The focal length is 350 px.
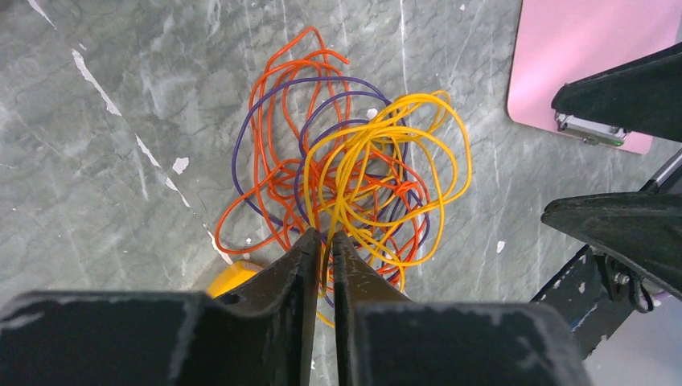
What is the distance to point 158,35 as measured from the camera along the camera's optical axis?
6.28 inches

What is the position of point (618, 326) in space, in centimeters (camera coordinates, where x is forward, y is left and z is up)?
(38.1, -30.9, -14.5)

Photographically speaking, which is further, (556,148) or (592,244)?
(556,148)

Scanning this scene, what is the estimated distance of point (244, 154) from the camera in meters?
0.18

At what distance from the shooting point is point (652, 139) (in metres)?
0.35

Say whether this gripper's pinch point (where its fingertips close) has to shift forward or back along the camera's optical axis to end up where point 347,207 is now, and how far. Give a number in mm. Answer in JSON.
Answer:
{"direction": "forward", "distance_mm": 56}

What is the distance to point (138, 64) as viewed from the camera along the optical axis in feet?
0.52

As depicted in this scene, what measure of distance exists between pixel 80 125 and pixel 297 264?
4.98 inches

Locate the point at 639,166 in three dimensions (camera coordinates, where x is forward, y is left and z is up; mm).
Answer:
(352, -308, 30)

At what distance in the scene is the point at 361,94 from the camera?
0.21m

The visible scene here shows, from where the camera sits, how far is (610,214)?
11.8 centimetres

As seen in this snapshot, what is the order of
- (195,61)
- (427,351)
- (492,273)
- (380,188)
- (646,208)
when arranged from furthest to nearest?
(492,273) → (380,188) → (195,61) → (646,208) → (427,351)

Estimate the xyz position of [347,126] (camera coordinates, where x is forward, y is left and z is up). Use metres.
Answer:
(0.206, -0.004, 0.041)

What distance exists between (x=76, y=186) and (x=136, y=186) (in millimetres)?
24

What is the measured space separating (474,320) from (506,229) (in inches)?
10.97

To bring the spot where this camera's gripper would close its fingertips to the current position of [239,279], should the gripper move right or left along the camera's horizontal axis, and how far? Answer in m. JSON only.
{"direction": "left", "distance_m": 0.045}

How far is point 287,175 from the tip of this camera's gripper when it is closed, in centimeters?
5.9

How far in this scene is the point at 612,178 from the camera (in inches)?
13.21

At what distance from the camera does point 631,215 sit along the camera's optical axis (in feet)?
0.38

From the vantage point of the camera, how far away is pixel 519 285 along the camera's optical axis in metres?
0.30

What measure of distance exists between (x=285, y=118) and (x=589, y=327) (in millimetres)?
376

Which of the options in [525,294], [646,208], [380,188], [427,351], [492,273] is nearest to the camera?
[427,351]

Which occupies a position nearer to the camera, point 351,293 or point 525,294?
point 351,293

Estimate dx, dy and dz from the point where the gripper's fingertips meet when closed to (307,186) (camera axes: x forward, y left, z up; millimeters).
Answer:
(38, 11, 22)

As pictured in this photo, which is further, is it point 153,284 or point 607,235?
point 153,284

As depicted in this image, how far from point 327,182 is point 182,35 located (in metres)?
0.10

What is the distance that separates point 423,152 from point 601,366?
35.5 cm
